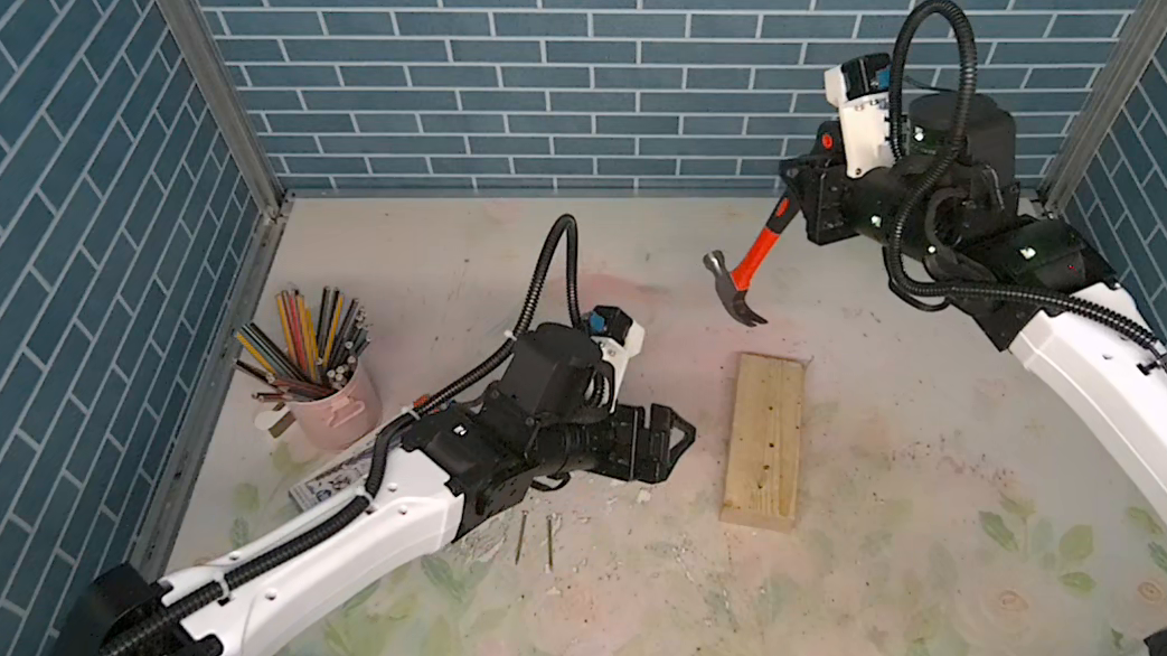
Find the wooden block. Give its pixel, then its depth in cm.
(761, 487), 89.8 cm
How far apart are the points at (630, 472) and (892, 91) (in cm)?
37.4
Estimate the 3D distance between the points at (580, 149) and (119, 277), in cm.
60.3
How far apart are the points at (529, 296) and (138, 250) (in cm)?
58.5
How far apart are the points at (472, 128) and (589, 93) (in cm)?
18.1
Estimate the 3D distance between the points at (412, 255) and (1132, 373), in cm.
91.1
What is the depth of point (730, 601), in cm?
86.2
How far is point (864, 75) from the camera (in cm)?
63.0
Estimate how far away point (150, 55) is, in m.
0.976
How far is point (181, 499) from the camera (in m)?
0.948
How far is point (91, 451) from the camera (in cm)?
86.1
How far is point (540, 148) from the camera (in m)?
1.206
